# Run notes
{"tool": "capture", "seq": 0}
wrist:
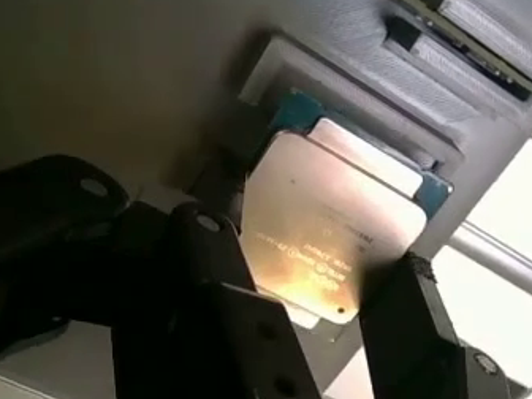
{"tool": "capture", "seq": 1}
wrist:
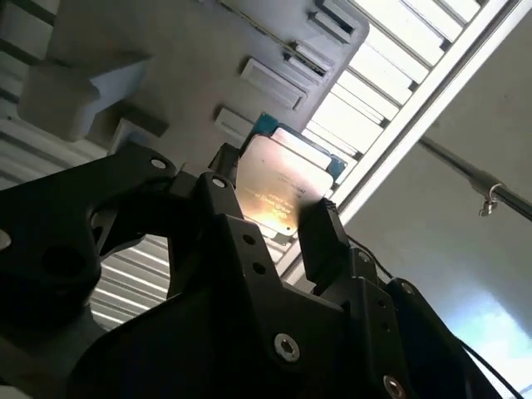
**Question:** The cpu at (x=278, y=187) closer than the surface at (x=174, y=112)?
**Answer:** Yes

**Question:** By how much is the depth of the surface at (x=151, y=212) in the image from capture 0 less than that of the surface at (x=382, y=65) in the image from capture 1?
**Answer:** 16.4 centimetres

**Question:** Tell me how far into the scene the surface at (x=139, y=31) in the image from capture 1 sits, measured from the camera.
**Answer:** Approximately 26.1 centimetres

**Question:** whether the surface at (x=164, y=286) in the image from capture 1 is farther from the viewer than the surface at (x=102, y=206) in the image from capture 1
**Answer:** Yes

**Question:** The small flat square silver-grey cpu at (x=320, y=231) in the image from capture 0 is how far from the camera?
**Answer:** Approximately 14.4 centimetres

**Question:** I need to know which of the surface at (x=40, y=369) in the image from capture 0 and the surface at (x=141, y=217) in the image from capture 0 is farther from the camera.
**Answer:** The surface at (x=40, y=369) in the image from capture 0

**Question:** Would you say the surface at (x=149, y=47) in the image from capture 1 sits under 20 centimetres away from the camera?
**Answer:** No

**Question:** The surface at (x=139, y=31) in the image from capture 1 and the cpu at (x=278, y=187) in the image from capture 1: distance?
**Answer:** Approximately 20.9 centimetres

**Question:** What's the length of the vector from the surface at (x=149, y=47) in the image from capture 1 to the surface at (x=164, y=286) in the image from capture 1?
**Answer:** Approximately 26.8 centimetres

